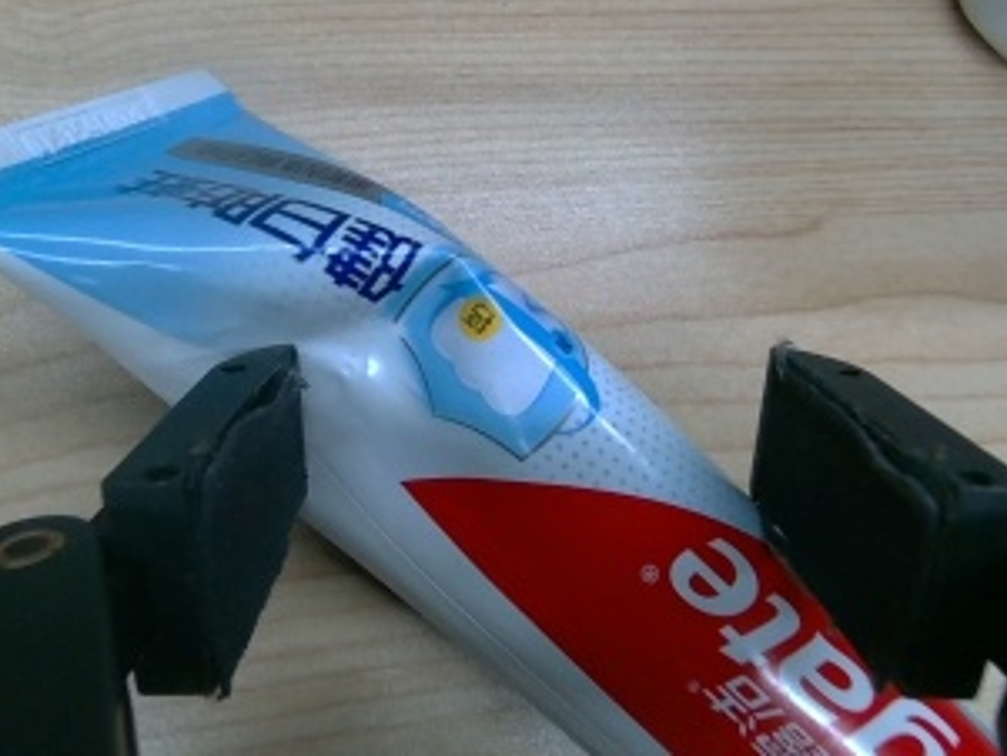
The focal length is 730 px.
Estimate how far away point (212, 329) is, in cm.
9.1
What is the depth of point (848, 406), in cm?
7.7
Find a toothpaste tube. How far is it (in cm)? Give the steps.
Location: (513, 486)
Endpoints: (356, 555), (547, 314)
Apparent size = √((547 - 356)² + (555 - 314)²) = 308 px
Real size ≈ 4.1 cm
Distance = focal length × real size / apparent size = 730 × 4.1 / 308 = 9.7 cm
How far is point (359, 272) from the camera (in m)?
0.098
